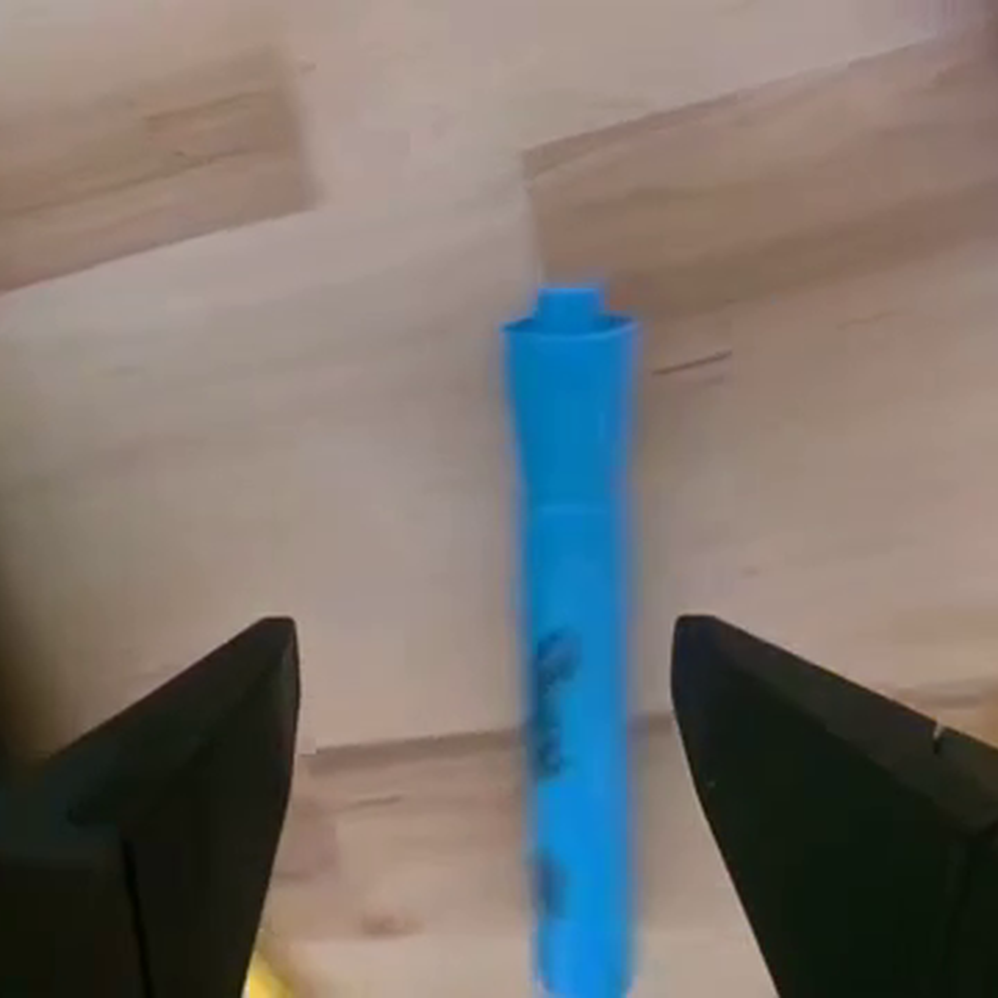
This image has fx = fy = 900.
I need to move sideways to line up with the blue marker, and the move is 0.4 in right.
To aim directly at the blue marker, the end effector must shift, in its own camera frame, up.
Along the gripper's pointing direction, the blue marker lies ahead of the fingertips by 0.9 in.
